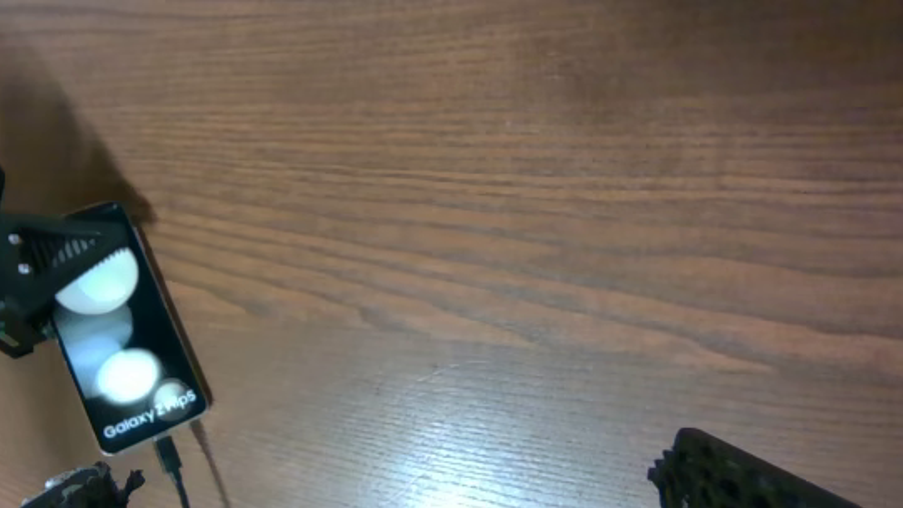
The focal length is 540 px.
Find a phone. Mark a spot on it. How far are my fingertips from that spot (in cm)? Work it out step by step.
Where the fingertips would meet: at (372, 497), depth ≈ 9.5 cm
Phone: at (124, 343), depth ≈ 34.9 cm
Forward = object depth - fingertip depth = 34.9 - 9.5 = 25.4 cm
Right of the fingertips ≈ -16.1 cm
Down from the fingertips ≈ -0.6 cm
Distance = √(forward² + right² + down²) = √(25.4² + (-16.1)² + (-0.6)²) = 30.1 cm
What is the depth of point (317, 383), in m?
0.34
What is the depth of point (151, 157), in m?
0.38
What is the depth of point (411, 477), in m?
0.32
